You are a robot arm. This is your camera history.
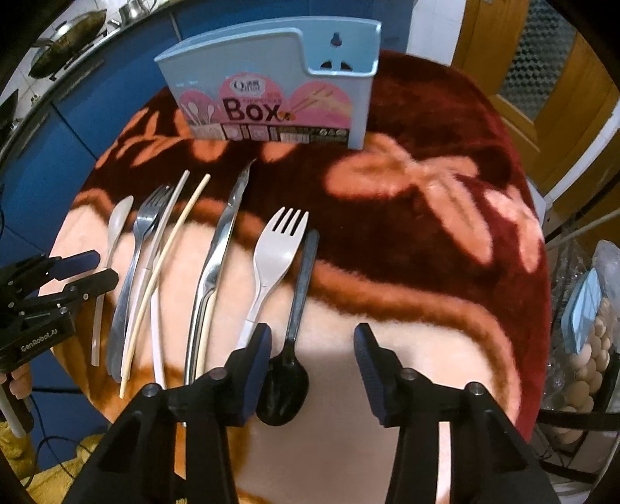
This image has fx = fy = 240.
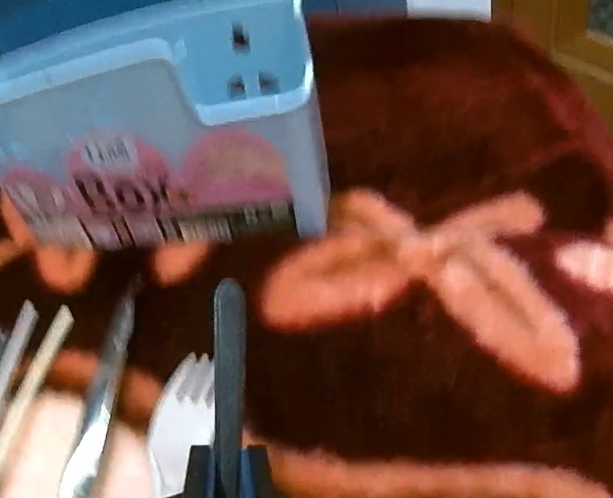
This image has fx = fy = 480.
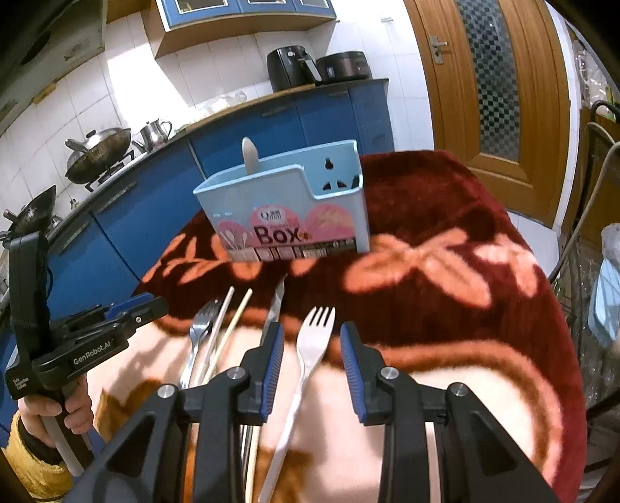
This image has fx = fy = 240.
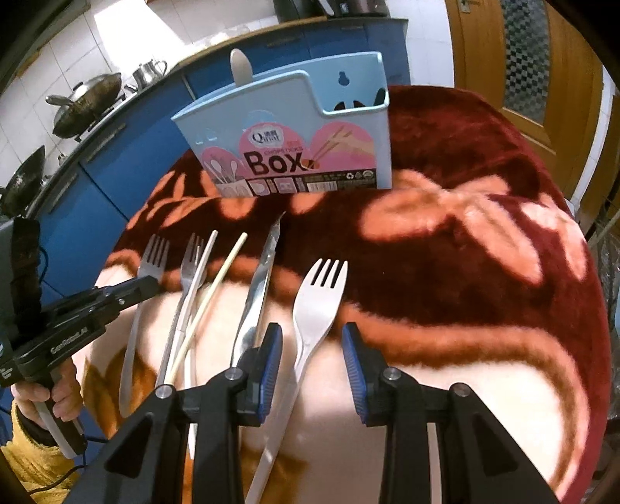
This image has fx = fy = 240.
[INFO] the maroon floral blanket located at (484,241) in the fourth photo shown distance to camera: 13.0 cm
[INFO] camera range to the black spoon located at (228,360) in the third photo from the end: 10.4 cm
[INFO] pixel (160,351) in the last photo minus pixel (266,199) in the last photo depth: -5.9 cm
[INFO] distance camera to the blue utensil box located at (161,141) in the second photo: 21.2 cm
